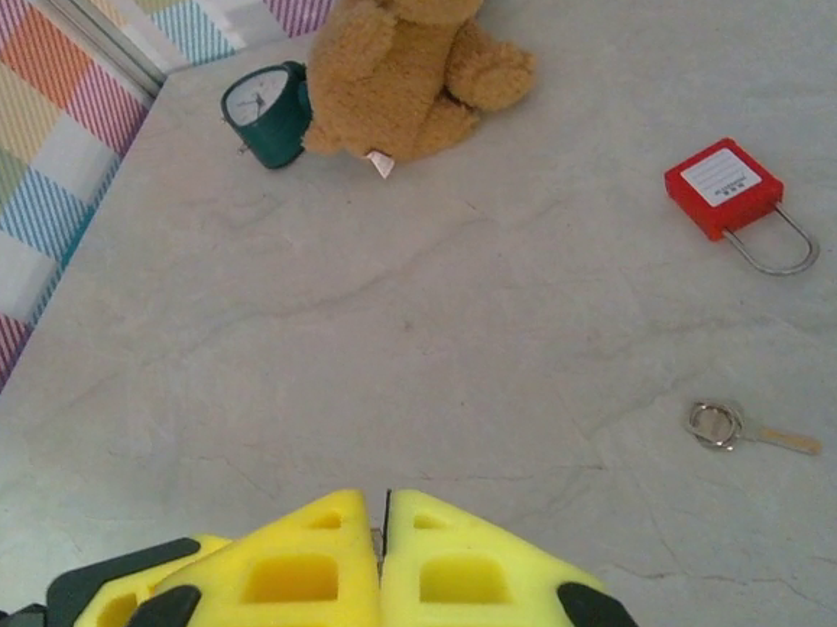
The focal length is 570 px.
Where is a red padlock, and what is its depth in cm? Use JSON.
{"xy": [719, 185], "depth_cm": 30.4}
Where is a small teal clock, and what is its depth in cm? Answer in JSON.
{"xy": [266, 106], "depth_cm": 50.7}
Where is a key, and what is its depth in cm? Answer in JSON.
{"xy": [716, 424], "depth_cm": 27.1}
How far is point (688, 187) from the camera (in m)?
0.313
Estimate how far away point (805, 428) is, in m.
0.255
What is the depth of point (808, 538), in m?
0.237
